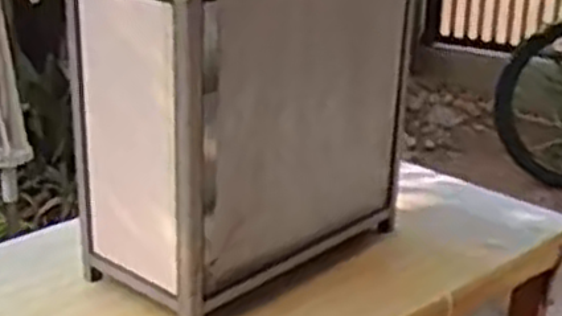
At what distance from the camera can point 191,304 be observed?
4.214 ft

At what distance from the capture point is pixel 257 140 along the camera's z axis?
4.250ft

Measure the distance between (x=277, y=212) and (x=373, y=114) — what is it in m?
0.221

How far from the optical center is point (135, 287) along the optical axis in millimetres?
1362

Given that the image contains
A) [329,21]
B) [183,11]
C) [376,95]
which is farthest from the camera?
[376,95]

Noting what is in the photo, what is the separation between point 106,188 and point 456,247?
0.610 metres

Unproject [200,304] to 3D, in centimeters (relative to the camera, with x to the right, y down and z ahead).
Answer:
(-11.4, 20.9, 129.1)

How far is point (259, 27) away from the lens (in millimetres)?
1210

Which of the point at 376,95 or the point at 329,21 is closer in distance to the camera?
the point at 329,21

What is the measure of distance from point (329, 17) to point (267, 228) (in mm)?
317

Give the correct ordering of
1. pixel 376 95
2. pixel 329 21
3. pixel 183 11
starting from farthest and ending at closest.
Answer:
pixel 376 95, pixel 329 21, pixel 183 11

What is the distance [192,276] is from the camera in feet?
4.201

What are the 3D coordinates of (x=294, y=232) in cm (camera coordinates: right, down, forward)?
(2.0, 11.3, 140.4)

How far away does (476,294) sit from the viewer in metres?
1.477

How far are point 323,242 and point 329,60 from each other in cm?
31.8

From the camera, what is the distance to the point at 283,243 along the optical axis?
4.575ft

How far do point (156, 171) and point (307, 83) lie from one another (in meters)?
0.248

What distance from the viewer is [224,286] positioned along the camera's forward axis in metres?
1.323

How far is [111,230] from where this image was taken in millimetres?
1368

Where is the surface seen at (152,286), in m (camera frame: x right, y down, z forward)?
(-0.188, 0.189, 1.330)

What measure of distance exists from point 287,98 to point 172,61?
7.98 inches

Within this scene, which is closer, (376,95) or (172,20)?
(172,20)

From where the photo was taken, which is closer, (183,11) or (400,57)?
(183,11)
